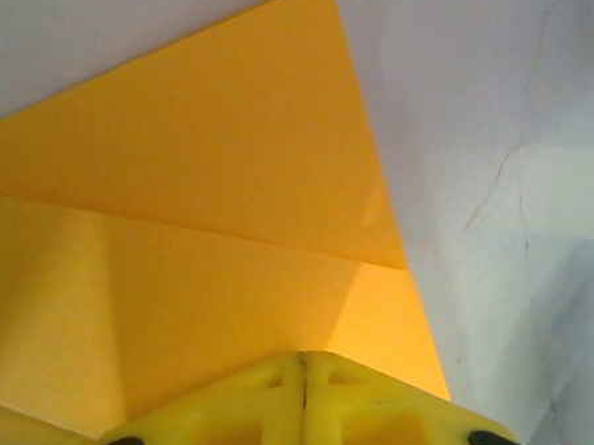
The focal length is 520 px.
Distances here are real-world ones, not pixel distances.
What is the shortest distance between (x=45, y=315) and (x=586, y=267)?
0.733 feet

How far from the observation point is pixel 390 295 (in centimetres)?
11.3

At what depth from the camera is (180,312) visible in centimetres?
7.8

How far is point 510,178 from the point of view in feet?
0.525

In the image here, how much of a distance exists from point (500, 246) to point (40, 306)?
0.437 ft

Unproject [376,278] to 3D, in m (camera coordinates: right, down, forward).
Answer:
(0.017, 0.011, 0.109)

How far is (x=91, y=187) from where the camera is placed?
0.219 feet

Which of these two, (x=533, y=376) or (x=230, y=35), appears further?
(x=533, y=376)

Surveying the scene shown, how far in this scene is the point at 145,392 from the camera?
7.6 centimetres

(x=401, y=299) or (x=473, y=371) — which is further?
(x=473, y=371)

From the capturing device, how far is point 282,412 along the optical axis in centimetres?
7.1

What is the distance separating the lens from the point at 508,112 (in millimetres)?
155

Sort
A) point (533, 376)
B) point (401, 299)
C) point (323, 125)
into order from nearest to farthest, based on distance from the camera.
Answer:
point (323, 125) → point (401, 299) → point (533, 376)

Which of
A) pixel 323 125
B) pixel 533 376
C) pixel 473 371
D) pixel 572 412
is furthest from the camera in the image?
pixel 572 412

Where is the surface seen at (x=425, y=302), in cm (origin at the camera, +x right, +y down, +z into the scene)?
(3.2, 2.0, 13.1)

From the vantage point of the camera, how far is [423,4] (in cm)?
11.7

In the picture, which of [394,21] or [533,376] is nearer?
[394,21]

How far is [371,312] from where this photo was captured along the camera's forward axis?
0.109m

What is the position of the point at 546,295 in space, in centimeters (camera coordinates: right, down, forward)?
(9.2, 2.7, 19.3)

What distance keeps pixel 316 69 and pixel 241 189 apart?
0.027 m

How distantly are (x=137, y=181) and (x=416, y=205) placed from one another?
0.238 feet

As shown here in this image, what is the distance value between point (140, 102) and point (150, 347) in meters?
0.035
